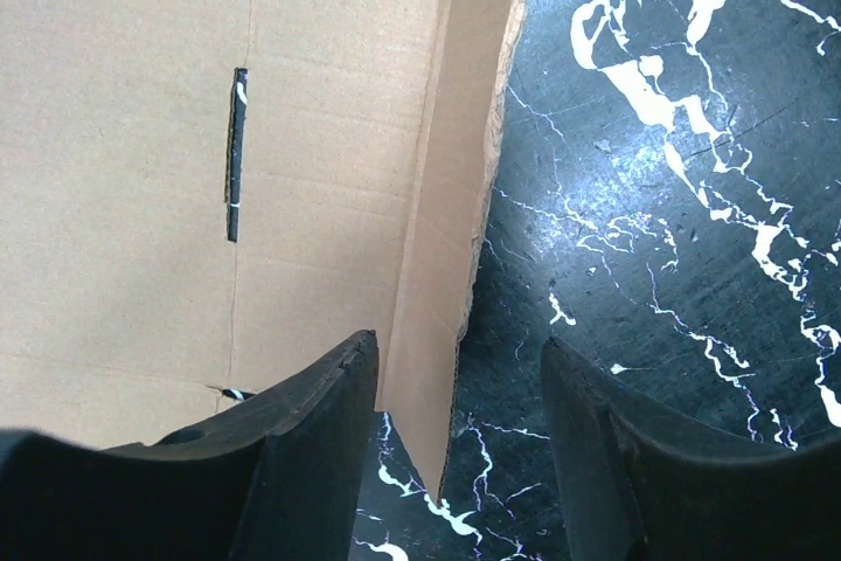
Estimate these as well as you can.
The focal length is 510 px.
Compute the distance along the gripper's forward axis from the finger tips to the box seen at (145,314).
about 3.2 centimetres

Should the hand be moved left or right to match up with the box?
left

